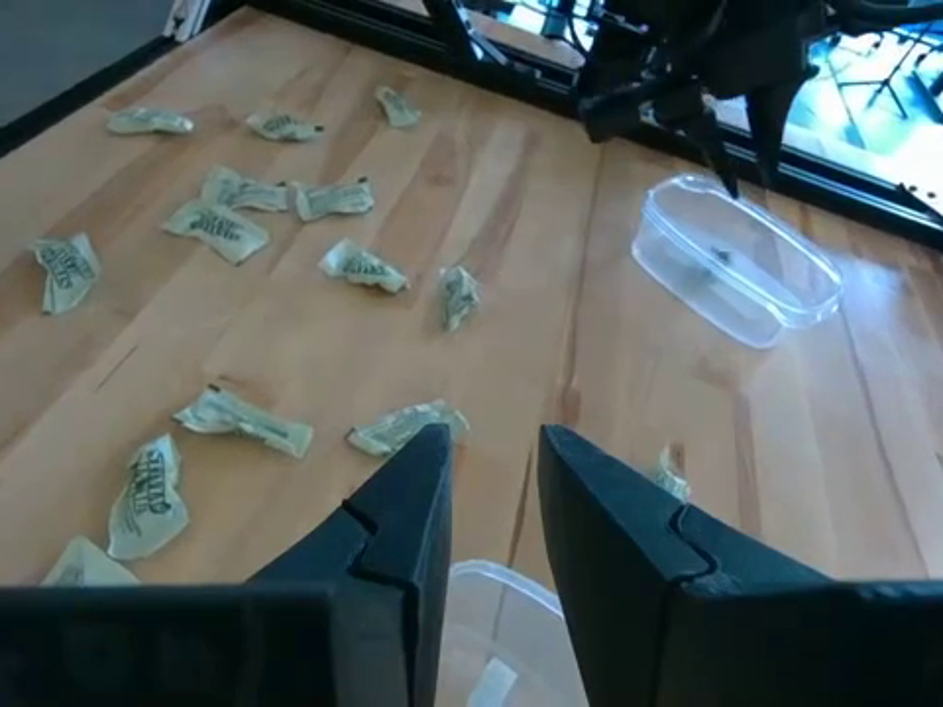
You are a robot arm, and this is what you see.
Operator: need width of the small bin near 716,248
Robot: 5.5 inches
